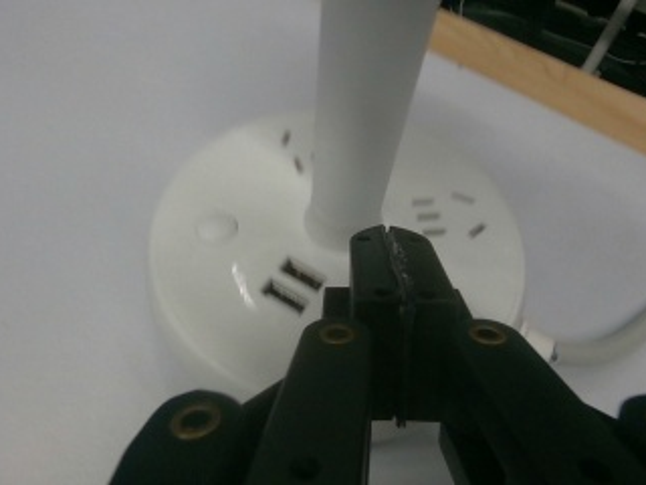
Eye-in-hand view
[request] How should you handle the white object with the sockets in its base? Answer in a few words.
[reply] Gently, keeping clear of the sockets.
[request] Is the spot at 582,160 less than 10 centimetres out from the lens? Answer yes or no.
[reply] no
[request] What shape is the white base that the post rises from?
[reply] The white base is round, like a disc.
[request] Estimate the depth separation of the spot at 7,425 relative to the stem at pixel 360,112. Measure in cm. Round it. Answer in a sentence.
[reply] My estimate is 3 centimetres.
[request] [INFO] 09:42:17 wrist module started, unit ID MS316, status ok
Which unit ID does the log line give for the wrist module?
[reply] The log line gives the unit ID as MS316.
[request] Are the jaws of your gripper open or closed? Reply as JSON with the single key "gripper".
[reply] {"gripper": "closed"}
